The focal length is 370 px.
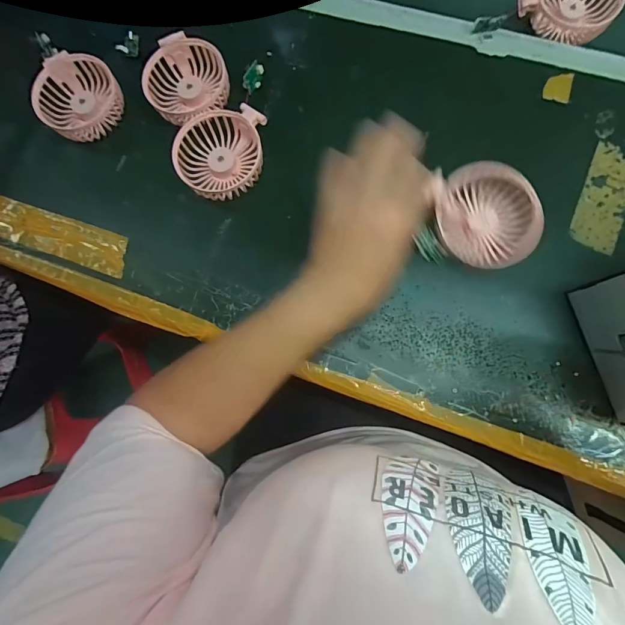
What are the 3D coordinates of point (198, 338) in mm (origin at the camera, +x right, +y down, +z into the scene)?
(-117, 26, 376)

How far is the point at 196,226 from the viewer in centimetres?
39.4

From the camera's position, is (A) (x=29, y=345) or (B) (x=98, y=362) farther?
(B) (x=98, y=362)

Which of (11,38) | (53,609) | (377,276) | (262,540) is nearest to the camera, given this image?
(53,609)

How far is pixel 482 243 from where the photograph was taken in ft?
1.162

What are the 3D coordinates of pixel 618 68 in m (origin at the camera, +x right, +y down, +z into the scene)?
(0.321, -0.256, 0.385)

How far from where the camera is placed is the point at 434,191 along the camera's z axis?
0.346 meters

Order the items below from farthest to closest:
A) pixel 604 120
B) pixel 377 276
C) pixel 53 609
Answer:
pixel 604 120, pixel 377 276, pixel 53 609

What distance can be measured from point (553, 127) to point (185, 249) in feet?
1.338

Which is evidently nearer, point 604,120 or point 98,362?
point 604,120

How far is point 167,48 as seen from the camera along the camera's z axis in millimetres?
400

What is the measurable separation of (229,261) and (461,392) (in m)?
0.266

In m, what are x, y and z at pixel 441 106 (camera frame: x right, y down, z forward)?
(0.146, -0.233, 0.414)

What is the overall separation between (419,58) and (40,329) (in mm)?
639

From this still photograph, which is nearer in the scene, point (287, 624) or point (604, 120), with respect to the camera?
point (287, 624)

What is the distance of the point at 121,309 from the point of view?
0.384 m

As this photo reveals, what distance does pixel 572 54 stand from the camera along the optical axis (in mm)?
392

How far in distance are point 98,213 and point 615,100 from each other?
555 millimetres

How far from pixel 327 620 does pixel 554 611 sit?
0.124m

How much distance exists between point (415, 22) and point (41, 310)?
0.648m

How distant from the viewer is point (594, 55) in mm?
394

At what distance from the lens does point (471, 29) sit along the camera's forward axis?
412 mm

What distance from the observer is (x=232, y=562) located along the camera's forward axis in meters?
0.196
